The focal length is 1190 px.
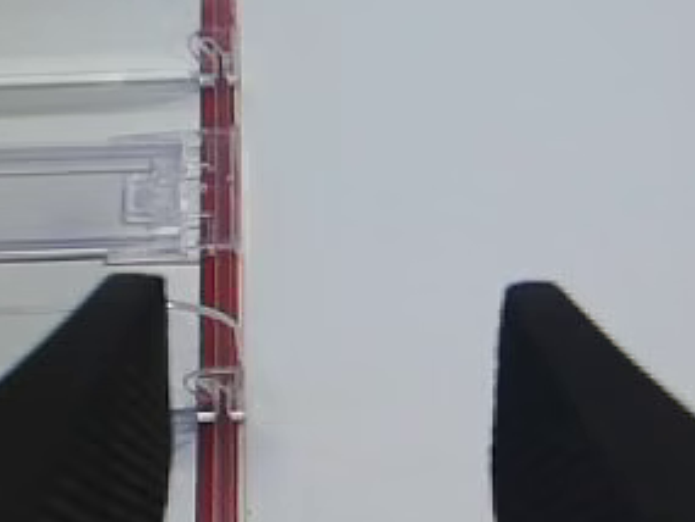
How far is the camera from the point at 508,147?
1.151 ft

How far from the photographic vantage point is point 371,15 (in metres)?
0.37

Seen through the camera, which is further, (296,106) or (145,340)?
(296,106)

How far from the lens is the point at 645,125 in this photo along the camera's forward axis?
0.36 meters

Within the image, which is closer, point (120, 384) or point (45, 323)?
point (120, 384)

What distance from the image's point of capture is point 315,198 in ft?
1.11

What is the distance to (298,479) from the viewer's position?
299 millimetres

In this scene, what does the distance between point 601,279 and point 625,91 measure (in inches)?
2.66

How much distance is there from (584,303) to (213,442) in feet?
0.35

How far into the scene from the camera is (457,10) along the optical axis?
376 millimetres

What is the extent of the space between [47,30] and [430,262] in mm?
140

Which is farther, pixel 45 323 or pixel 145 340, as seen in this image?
pixel 45 323

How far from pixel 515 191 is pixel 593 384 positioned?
250 mm

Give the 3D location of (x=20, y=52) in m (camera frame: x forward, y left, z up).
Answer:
(0.358, 0.100, 0.063)

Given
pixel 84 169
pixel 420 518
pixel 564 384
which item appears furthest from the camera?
pixel 84 169

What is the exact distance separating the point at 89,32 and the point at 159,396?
26.8cm

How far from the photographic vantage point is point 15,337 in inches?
12.32

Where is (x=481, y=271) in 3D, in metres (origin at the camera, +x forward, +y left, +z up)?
(0.330, -0.037, -0.003)

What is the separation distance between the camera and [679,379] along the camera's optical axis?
0.32m

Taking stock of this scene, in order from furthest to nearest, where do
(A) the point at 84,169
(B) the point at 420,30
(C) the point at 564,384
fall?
(B) the point at 420,30 → (A) the point at 84,169 → (C) the point at 564,384

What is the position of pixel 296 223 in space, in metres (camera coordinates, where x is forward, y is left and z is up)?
(0.334, 0.014, 0.011)

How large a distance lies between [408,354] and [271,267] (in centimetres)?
4.4

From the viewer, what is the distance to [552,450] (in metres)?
0.10
